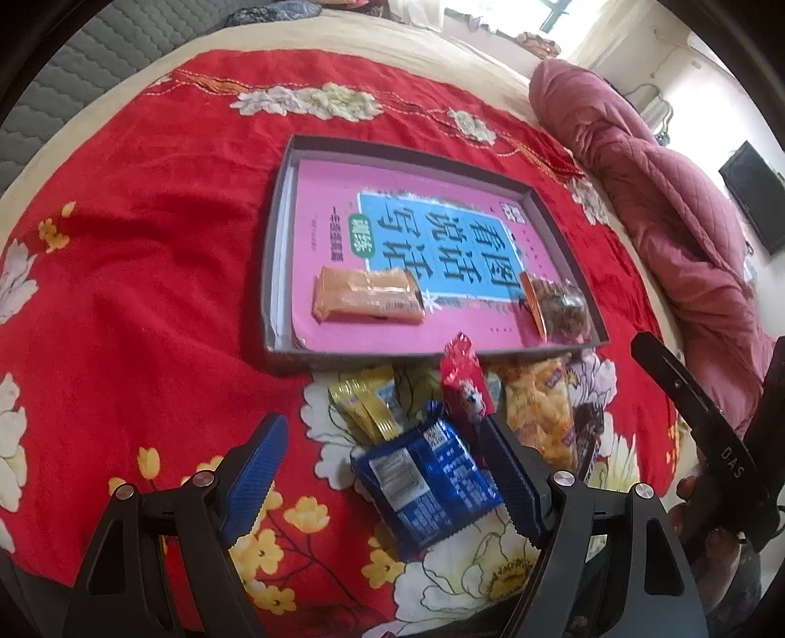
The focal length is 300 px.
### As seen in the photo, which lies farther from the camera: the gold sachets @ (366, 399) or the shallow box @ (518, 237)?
Probably the shallow box.

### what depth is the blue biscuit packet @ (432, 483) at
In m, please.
It's 0.140m away.

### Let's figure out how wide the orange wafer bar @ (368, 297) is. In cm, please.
Best guess: 2.9cm.

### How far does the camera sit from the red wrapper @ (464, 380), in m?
It's 0.144m away.

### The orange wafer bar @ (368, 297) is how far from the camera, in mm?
190mm, roughly.

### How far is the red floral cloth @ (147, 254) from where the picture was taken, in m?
0.177m or so.

